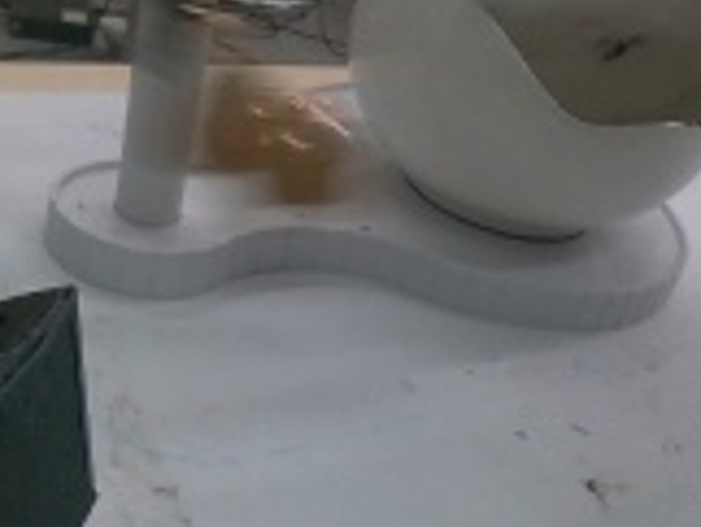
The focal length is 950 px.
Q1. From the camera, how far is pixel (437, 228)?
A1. 33.1 cm.

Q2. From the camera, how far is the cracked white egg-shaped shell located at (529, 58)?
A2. 30.3 cm.

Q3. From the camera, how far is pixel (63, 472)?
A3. 9.1 cm.

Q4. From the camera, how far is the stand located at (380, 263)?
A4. 31.5 cm.

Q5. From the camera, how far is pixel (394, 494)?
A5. 23.1 cm.

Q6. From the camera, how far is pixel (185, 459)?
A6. 22.3 cm.

